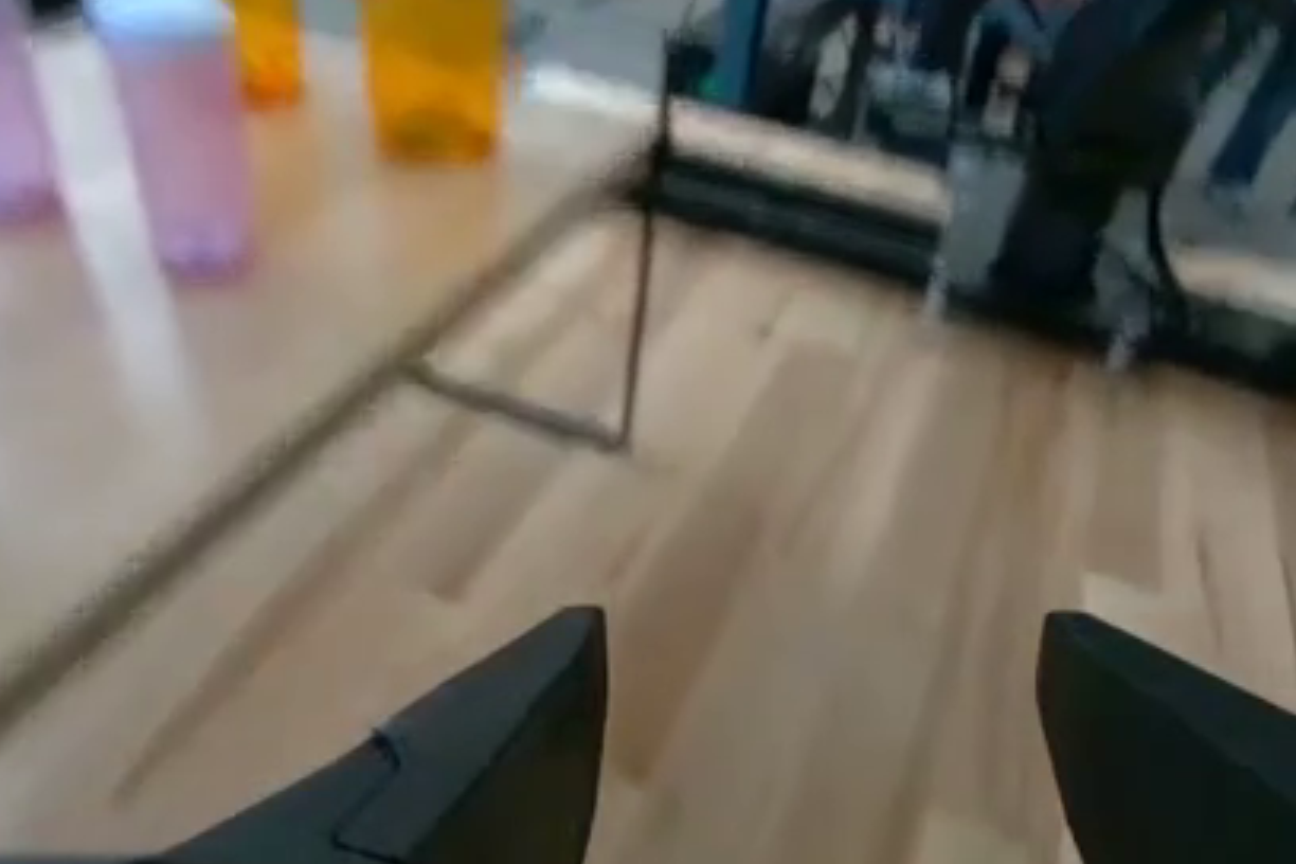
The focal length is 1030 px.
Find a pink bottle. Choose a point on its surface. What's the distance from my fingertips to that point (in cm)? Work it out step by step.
Where the fingertips would meet: at (846, 663), depth ≈ 11.0 cm
Pink bottle: at (160, 17), depth ≈ 22.1 cm
Ahead = object depth - fingertip depth = 22.1 - 11.0 = 11.1 cm
Right of the fingertips ≈ -13.8 cm
Down from the fingertips ≈ -12.0 cm
Straight-line distance = √(ahead² + right² + down²) = √(11.1² + (-13.8)² + (-12.0)²) = 21.4 cm
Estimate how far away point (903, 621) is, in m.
0.403
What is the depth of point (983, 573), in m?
0.432
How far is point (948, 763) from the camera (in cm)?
35.3
